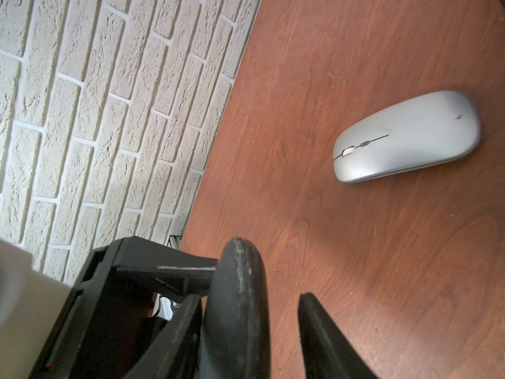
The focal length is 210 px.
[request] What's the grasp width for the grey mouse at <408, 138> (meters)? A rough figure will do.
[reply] approx. 0.06 meters
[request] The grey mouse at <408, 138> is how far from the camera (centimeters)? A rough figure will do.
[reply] approx. 19 centimeters
